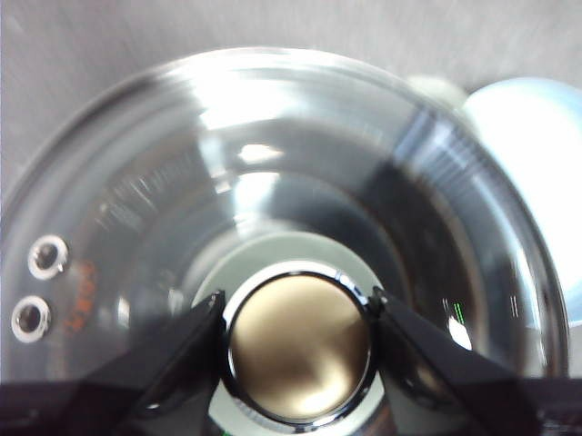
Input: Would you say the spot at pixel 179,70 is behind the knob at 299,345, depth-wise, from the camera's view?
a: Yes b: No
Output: a
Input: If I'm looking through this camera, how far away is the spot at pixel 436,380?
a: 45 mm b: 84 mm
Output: b
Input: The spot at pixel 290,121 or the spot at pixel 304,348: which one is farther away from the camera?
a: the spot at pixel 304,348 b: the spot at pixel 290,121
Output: b
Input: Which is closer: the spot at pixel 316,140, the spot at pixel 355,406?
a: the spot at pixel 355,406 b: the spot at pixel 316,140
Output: a
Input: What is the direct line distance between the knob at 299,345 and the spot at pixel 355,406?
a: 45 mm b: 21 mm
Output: b
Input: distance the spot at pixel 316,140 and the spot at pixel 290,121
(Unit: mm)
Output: 14 mm
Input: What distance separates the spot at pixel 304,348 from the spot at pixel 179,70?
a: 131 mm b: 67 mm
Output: a
